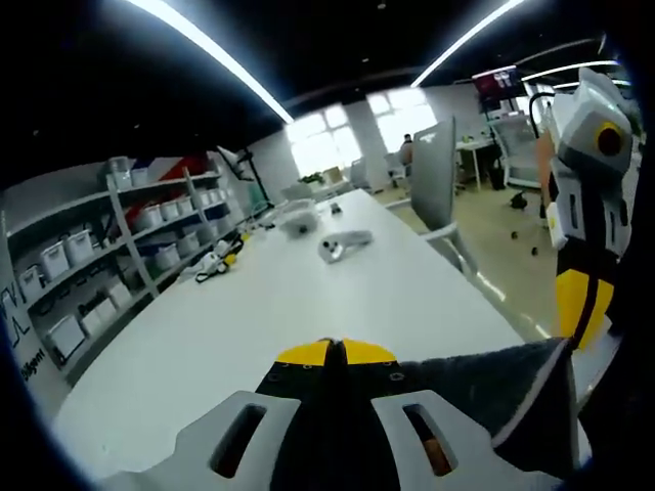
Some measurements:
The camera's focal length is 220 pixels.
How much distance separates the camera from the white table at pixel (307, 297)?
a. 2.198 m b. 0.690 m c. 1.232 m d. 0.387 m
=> d
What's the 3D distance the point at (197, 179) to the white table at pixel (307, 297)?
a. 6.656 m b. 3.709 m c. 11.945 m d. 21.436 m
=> b
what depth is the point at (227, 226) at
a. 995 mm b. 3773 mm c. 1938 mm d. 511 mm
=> b
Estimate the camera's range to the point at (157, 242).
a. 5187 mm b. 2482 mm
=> b
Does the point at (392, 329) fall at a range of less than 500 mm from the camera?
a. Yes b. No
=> a
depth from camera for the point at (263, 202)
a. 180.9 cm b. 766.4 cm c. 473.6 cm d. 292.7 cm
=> a
